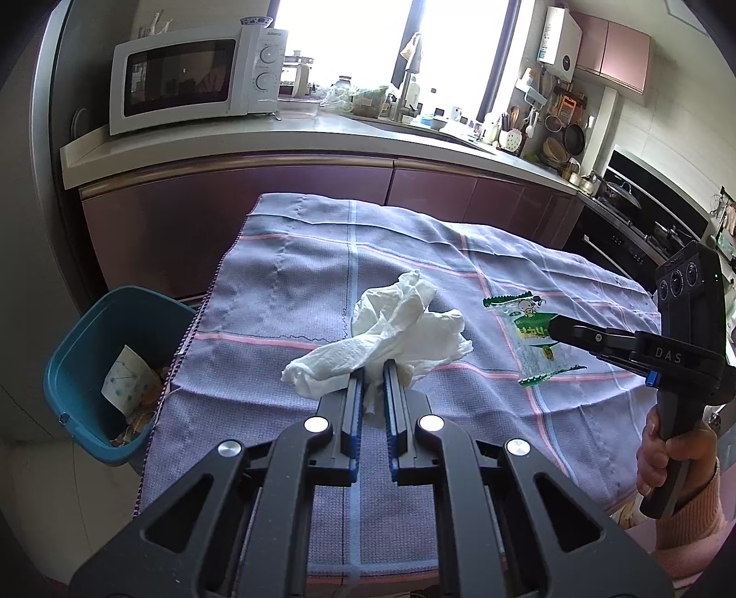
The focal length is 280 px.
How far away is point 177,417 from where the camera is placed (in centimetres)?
13.4

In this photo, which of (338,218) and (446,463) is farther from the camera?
(338,218)

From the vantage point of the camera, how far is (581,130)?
140.6 centimetres

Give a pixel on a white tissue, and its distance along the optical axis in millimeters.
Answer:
(395, 326), 127 millimeters

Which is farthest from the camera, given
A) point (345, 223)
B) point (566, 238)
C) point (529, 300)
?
point (566, 238)

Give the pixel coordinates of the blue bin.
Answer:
[92,349]

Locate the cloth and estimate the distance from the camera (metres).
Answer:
(284, 276), 0.251 metres

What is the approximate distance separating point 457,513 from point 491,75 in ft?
6.690

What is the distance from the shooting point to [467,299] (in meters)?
0.299

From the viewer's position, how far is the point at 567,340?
0.522 feet

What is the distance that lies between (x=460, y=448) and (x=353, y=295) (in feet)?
0.665

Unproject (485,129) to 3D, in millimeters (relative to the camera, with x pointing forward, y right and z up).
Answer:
(1437, 716, 1044)

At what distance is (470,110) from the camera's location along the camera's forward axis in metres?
1.401

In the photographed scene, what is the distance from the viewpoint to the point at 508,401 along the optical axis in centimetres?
20.2

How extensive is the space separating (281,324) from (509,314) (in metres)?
0.170

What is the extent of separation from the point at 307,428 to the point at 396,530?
10.9 cm

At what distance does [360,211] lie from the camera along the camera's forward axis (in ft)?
1.234

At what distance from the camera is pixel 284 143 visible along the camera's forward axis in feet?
1.537

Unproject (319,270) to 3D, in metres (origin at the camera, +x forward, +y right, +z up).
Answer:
(0.263, -0.049, 0.025)

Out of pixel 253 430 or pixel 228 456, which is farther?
pixel 253 430
